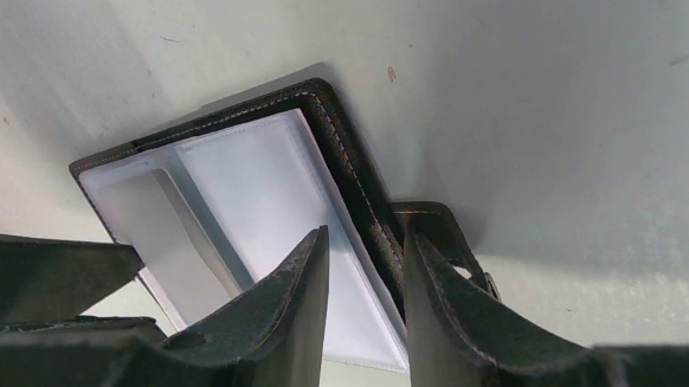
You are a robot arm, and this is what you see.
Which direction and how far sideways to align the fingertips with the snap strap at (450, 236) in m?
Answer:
0.024 to the right
